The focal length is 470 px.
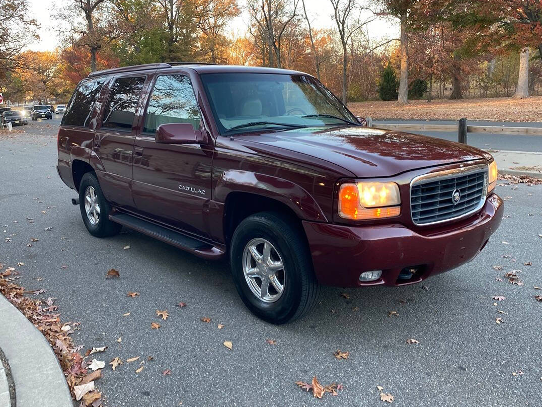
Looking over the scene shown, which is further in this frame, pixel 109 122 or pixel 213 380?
pixel 109 122

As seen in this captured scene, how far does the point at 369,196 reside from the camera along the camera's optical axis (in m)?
2.92

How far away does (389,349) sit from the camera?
3.21 meters

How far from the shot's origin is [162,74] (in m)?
4.50

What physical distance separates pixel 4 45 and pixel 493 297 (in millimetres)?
35048

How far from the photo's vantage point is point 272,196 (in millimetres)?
3262

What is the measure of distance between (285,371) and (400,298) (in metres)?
1.44

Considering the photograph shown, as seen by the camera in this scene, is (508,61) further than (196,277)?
Yes

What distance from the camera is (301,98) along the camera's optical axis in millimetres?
4541

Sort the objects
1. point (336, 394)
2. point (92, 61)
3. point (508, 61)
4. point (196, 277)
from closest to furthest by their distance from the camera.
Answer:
point (336, 394), point (196, 277), point (92, 61), point (508, 61)

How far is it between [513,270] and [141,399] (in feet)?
11.8

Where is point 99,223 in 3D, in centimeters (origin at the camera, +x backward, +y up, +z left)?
(-565, -25, 207)

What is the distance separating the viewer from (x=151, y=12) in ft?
116

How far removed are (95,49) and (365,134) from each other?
102ft

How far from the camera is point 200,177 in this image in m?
3.88

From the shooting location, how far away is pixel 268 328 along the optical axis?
3531mm

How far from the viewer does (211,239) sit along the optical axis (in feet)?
13.1

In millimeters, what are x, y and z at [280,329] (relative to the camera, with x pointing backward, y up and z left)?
(-3500, -939, -68)

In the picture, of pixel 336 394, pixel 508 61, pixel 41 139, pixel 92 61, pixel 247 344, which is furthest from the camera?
pixel 508 61

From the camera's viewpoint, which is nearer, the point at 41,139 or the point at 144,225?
the point at 144,225

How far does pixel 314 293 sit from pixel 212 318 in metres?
0.93

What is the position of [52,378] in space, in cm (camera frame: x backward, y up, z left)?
(-273, -102, 128)

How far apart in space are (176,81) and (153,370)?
2.55 metres
